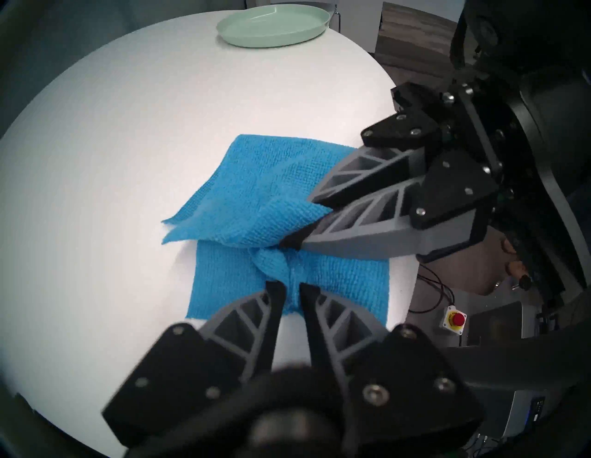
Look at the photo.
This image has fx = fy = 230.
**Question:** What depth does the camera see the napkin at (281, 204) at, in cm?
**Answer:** 11 centimeters.

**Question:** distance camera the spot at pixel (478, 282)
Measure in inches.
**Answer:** 33 inches.

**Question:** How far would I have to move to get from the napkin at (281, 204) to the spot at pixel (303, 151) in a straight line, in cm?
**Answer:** 8 centimeters.

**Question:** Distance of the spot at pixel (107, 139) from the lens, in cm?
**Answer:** 22 centimeters.

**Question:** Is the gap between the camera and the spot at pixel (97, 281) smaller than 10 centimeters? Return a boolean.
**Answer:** False

